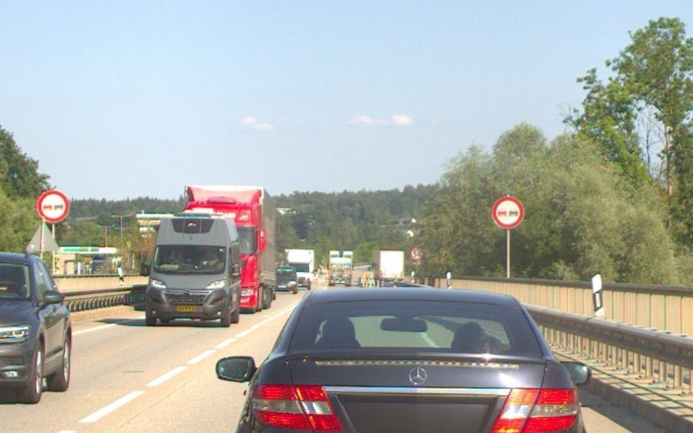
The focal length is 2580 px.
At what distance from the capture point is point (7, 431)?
23745 millimetres

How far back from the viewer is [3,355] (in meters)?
27.0

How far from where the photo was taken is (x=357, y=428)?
440 inches

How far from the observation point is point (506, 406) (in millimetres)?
11137

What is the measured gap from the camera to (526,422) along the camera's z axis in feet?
37.1

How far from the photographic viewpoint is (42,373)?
27181 mm

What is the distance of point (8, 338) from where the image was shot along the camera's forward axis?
2699 cm

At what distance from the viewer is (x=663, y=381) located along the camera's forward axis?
105 feet

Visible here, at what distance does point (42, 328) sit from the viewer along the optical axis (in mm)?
27333
